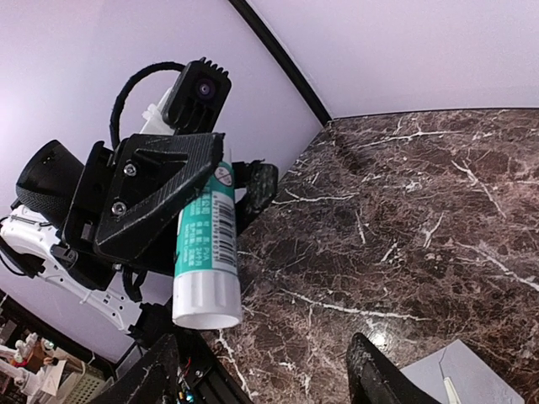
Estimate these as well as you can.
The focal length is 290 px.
Is the printed barcode right of the gripper or left of it?
The lateral correction needed for the printed barcode is to the left.
I need to point straight at the teal label. How much left/right, how much up/down?
To center the teal label on the tool axis, the gripper moves 0.020m to the left and 0.037m up.
Along the gripper's forward direction, how far do the fingertips have left to the printed barcode?
Ignoring sideways offset, the printed barcode is ahead of the fingertips along the approach axis by 0.031m.
Tell me whether the jaws would still fall short of the teal label once pushed 0.05m along their axis.
no
